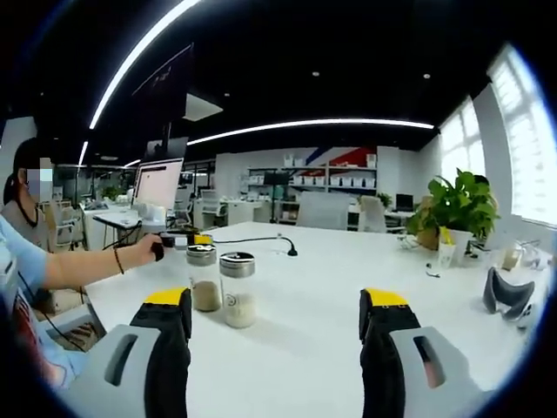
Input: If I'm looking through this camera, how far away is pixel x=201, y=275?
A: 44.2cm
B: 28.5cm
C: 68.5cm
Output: B
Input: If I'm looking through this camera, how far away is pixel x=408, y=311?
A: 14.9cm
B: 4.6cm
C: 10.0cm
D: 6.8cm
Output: D
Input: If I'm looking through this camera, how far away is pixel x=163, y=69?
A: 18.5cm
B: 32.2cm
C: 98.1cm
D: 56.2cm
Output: D
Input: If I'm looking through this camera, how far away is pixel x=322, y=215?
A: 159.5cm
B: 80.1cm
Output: A
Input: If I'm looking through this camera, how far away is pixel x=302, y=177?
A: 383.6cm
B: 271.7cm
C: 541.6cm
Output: C
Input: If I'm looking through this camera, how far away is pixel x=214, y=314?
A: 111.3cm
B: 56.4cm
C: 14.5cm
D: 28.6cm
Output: D
